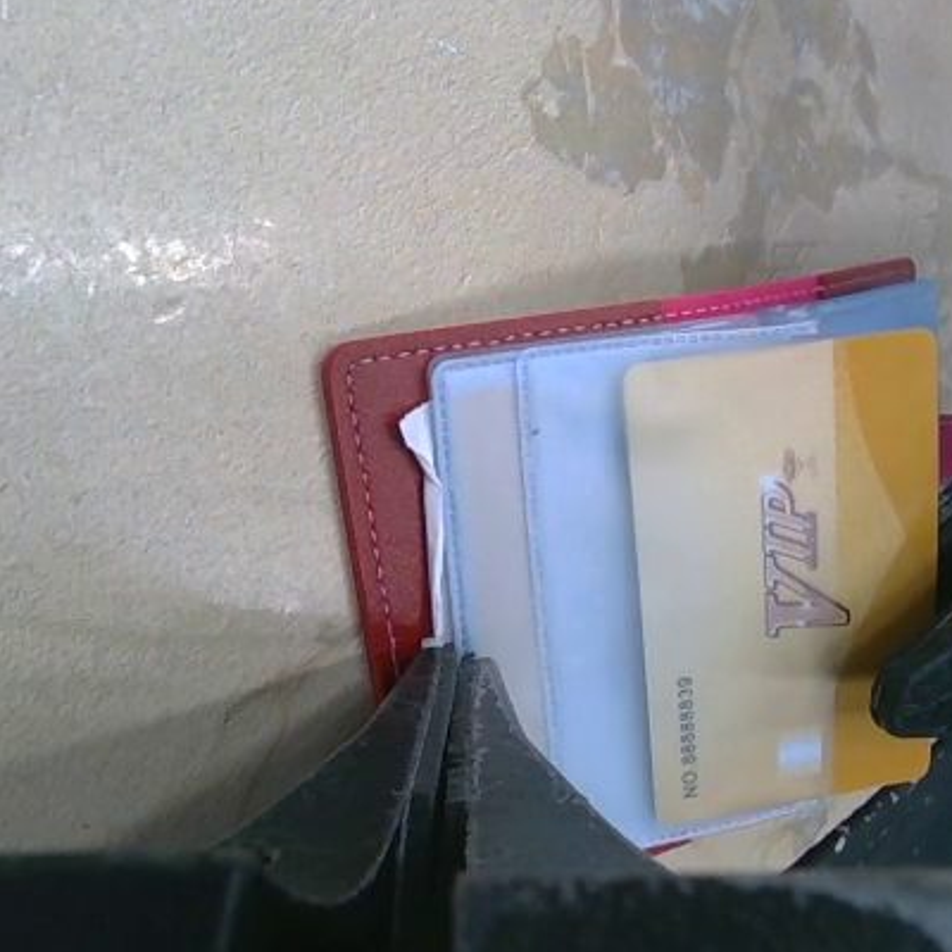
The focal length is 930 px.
**i need the depth for the gold card at pixel (784, 465)
Reply in plain English.**
The gold card at pixel (784, 465) sits 15.2 cm from the camera.

**I'm curious how wide the gold card at pixel (784, 465) is. Reply in plain English.**
The real-world width of the gold card at pixel (784, 465) is close to 5.2 cm.

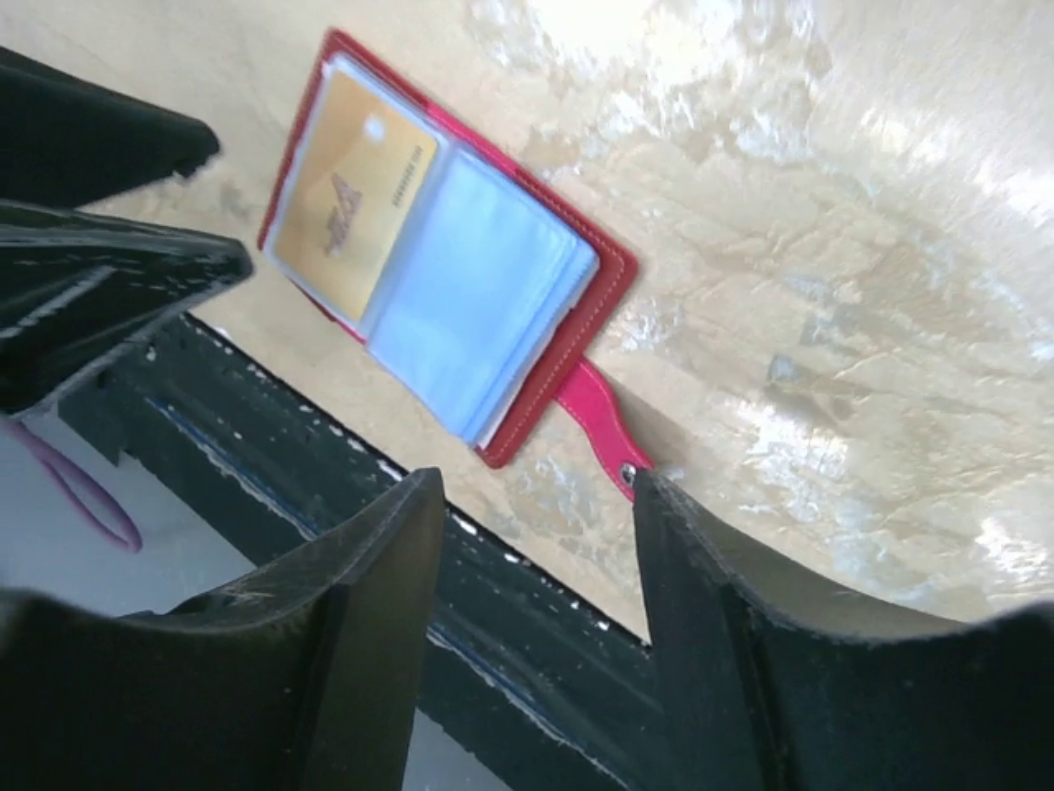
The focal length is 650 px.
**i need the depth for the gold credit card at pixel (368, 157)
Reply in plain English.**
The gold credit card at pixel (368, 157) sits 25.1 cm from the camera.

